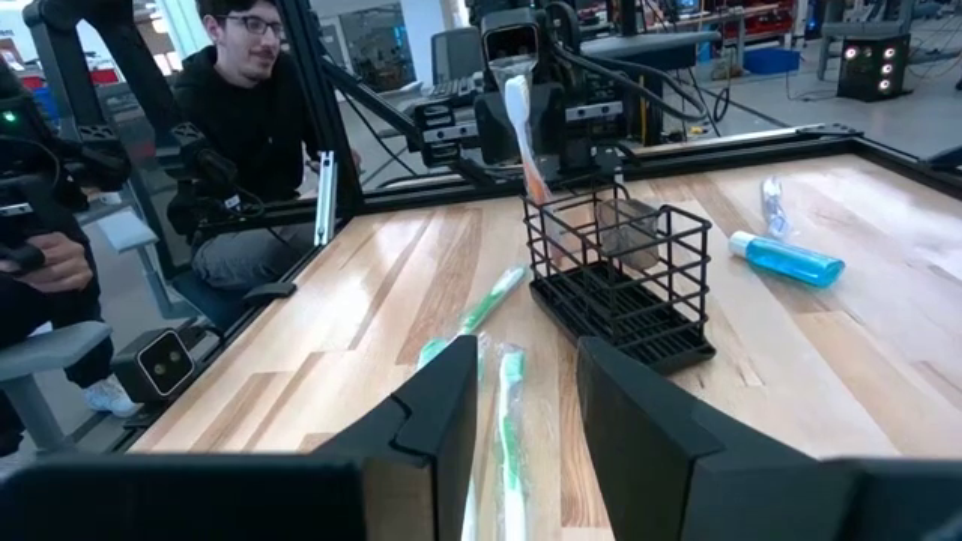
Prompt: How far does the hand have to reach forward to get level with the blue tube? Measure in centimetres.
Response: Roughly 30.7 cm

Prompt: What lateral offset do the fingertips have to make up to be aligned with the blue tube? Measure in centimetres.
Response: 24.1 cm to the right

